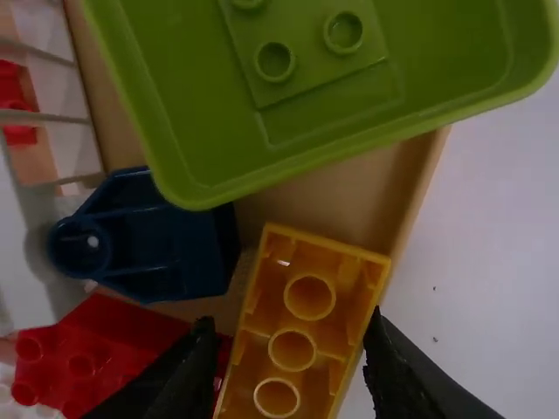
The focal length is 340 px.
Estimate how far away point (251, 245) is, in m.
0.11
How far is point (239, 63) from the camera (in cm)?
7.4
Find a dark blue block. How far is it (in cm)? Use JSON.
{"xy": [166, 240], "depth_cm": 8.1}
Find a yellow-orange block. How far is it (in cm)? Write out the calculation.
Location: (292, 350)
Edges: (240, 319), (360, 353)
Apparent size = √((360 - 240)² + (353 - 319)²) = 125 px
Actual size ≈ 3.3 cm
Distance = focal length × actual size / apparent size = 340 × 3.3 / 125 = 9.0 cm
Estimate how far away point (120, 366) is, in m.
0.10
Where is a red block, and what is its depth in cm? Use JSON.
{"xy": [97, 359], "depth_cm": 9.9}
